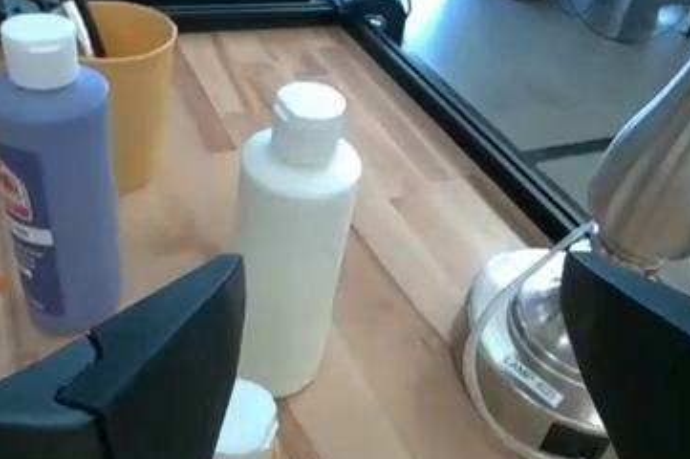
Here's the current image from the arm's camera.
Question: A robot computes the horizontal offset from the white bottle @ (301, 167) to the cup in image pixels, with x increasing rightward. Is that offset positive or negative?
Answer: negative

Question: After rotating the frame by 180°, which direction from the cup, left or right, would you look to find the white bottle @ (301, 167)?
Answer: left

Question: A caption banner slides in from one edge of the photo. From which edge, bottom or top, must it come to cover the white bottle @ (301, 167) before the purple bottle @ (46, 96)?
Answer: bottom

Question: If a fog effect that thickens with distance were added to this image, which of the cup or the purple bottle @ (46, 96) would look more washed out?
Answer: the cup

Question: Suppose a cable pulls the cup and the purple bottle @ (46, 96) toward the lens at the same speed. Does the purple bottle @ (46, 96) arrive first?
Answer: yes

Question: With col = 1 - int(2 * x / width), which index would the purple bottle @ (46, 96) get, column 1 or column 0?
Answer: column 1

